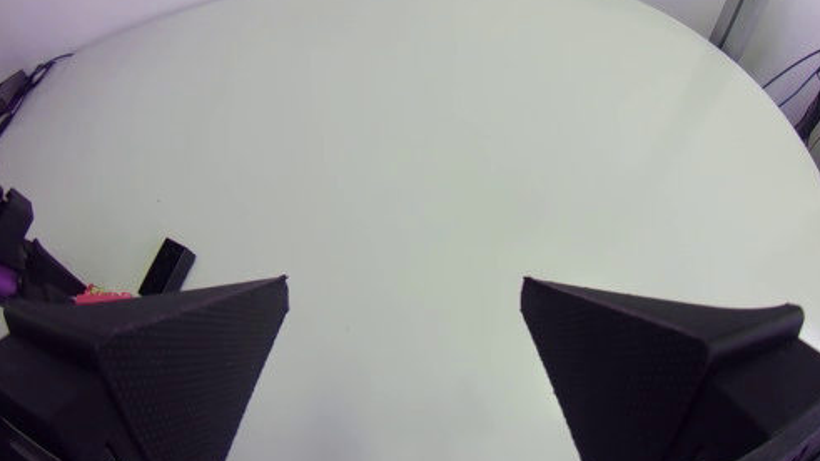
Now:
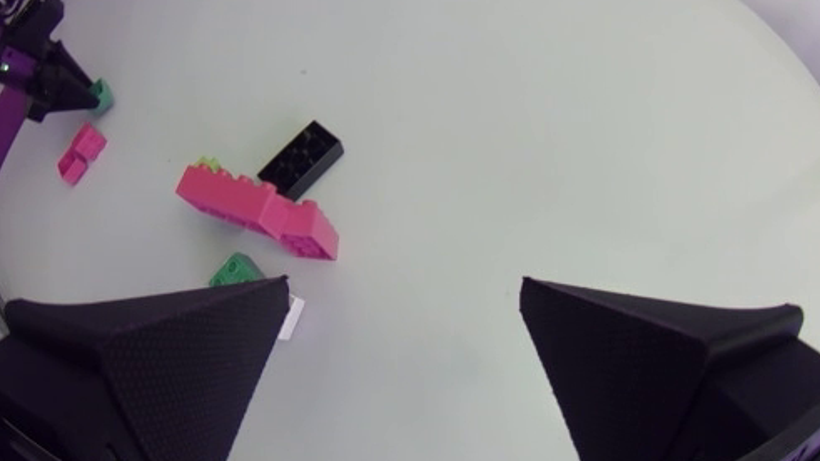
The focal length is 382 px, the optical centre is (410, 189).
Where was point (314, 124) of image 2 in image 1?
[168, 241]
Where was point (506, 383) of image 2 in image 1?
[373, 404]
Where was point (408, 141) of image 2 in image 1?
[240, 230]
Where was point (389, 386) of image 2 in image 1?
[278, 432]
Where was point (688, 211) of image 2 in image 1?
[514, 192]
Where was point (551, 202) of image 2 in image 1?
[367, 238]
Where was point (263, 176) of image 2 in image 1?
[141, 292]
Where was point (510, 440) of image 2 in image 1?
[397, 454]
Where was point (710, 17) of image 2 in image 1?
[514, 3]
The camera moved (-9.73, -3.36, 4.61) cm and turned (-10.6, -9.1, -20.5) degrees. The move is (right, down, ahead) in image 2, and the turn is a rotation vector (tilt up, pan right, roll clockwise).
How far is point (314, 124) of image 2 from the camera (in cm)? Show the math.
Match in image 1: (168, 241)
Lens distortion: too large to triangulate
Depth by eye ≈ 29.0 cm
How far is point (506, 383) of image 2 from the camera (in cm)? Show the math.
Match in image 1: (373, 404)
Lens distortion: too large to triangulate
Depth by eye ≈ 22.9 cm
